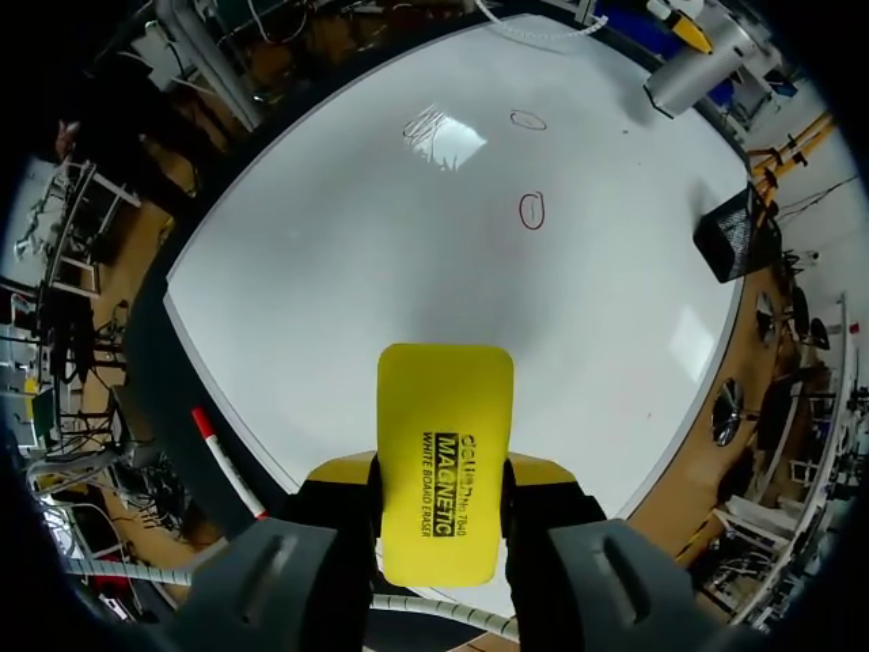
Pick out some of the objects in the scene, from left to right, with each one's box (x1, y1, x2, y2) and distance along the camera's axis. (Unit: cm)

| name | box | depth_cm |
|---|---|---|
| whiteboard | [166, 26, 747, 516] | 23.9 |
| red and white marker | [191, 406, 267, 520] | 22.0 |

